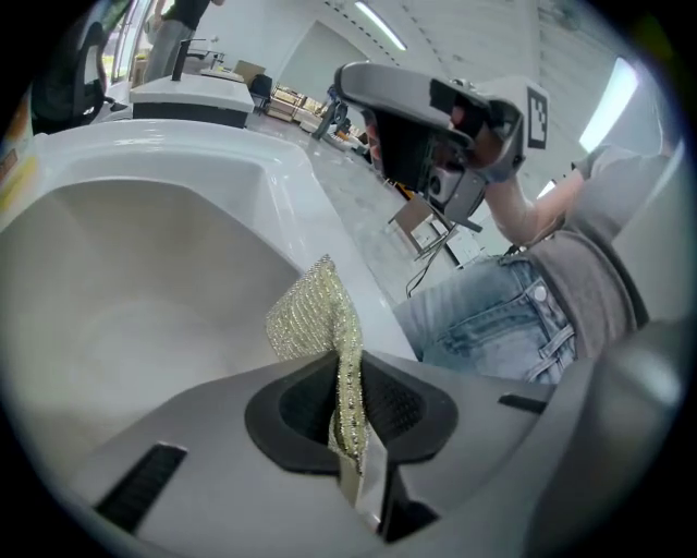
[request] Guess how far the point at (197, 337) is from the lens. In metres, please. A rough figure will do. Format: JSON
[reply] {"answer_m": 0.12}
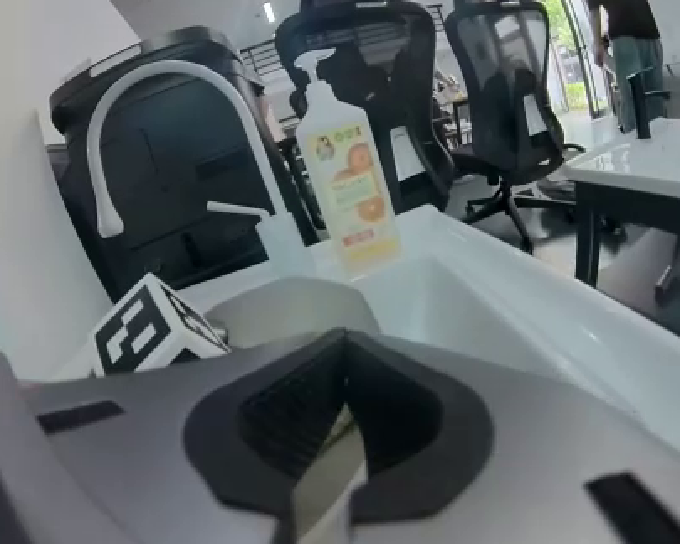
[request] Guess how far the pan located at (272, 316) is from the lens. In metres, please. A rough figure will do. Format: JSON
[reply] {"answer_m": 0.36}
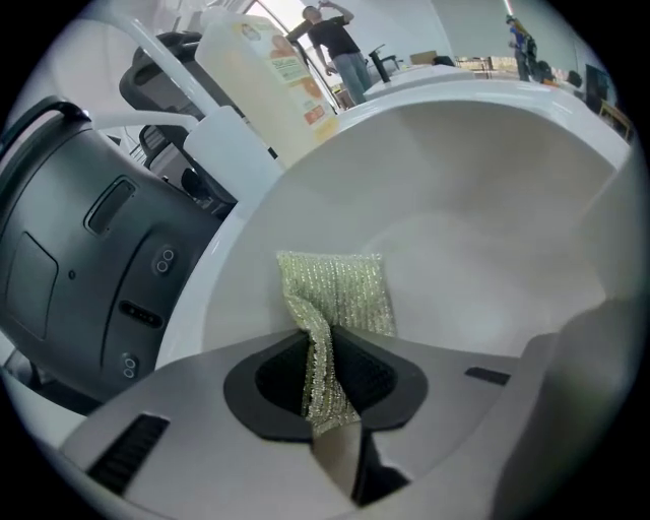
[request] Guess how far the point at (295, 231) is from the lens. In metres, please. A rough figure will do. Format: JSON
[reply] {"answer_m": 0.12}
